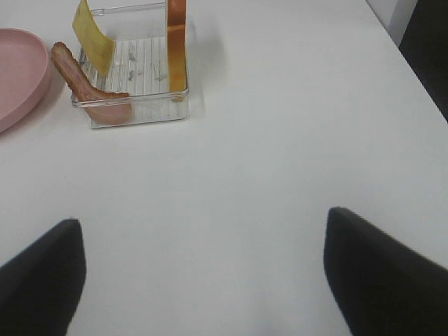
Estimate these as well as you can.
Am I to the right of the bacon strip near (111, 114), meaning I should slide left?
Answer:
yes
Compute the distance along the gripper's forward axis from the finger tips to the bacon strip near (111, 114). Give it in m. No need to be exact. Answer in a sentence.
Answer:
The gripper's remaining advance to be level with the bacon strip near (111, 114) is 0.34 m.
